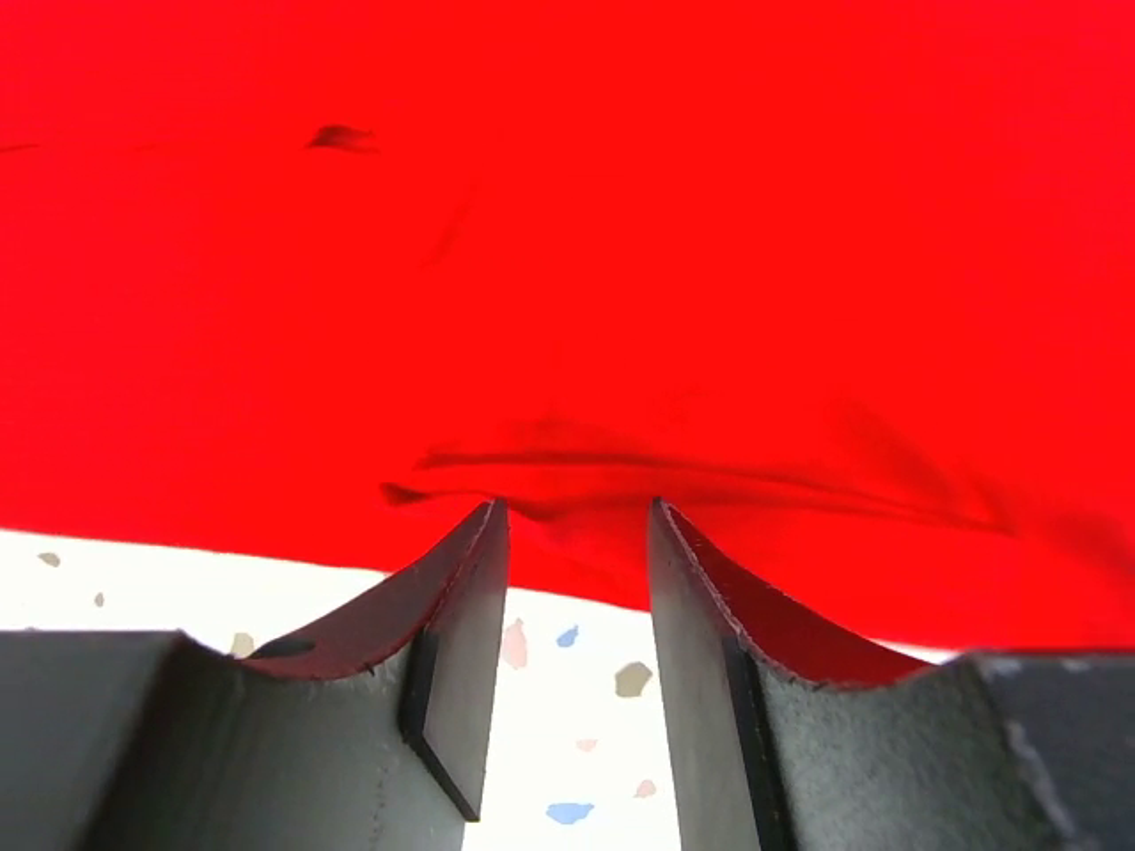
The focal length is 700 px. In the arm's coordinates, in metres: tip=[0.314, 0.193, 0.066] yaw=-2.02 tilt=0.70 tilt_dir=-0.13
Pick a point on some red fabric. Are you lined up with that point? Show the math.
Red fabric: at (777, 266)
Spot straight below the gripper: (622, 462)
Offset right in the image ≈ 0.040 m
Offset up in the image ≈ 0.054 m
Image right, in the arm's axes = (cos(yaw), sin(yaw)) = (cos(-2.02), sin(-2.02)) = (-0.434, -0.901)
Image up, in the arm's axes = (-sin(yaw), cos(yaw)) = (0.901, -0.434)
Move = offset right * image right + offset up * image up = 0.040 * (-0.434, -0.901) + 0.054 * (0.901, -0.434) = (0.031, -0.059) m
New position = tip + move = (0.314, 0.193) + (0.031, -0.059) = (0.345, 0.134) m
Distance to move = sqrt(0.031^2 + (-0.059)^2) = 0.067 m
Lined up (within 0.02 m)? 0.067 >= 0.02, so no
